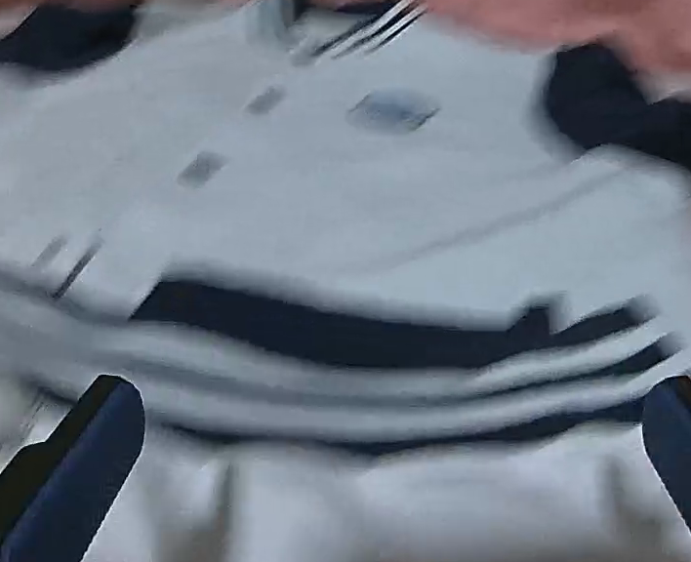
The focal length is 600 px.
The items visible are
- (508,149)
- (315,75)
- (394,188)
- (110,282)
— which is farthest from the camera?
(315,75)

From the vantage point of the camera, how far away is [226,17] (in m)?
0.59

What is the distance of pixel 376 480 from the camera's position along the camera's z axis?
7.34 inches

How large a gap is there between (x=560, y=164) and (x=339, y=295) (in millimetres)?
196

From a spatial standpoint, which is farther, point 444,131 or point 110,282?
point 444,131

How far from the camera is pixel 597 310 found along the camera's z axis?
0.25 metres

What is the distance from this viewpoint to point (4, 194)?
1.065ft

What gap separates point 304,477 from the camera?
0.19 m

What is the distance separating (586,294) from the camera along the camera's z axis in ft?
0.84

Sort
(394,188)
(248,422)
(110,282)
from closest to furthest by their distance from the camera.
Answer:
(248,422)
(110,282)
(394,188)

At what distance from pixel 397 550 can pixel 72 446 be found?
0.11 m

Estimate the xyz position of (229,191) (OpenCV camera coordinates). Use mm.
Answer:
(-66, -50, 337)

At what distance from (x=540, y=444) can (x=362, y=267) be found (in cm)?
12.5

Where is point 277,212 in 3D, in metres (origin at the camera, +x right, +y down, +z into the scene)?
(-0.037, -0.037, 0.322)

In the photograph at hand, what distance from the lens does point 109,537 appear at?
0.17 meters

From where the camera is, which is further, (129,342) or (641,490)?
(129,342)

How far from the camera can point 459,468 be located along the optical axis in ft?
0.62

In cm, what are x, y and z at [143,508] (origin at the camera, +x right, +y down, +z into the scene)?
(-6.4, 7.4, 17.5)

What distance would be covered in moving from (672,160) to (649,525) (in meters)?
0.27

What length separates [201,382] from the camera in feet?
0.71

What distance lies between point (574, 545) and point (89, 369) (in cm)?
18.0

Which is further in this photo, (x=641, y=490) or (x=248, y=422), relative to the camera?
(x=248, y=422)

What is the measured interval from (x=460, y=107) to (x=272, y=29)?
0.25m
